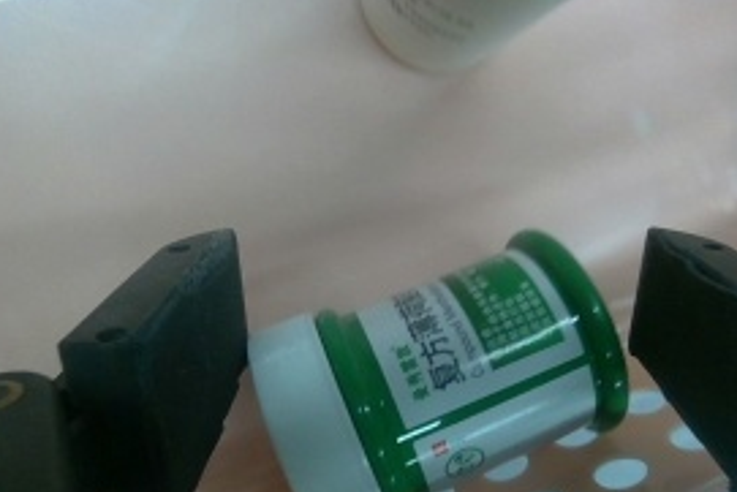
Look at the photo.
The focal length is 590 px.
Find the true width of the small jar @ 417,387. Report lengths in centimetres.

approximately 3.2 cm

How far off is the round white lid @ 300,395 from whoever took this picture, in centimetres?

approximately 8.9 cm

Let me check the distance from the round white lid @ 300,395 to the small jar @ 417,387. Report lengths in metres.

approximately 0.018 m

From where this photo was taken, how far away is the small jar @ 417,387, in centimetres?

approximately 9.0 cm

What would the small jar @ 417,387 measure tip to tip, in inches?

approximately 2.2 in

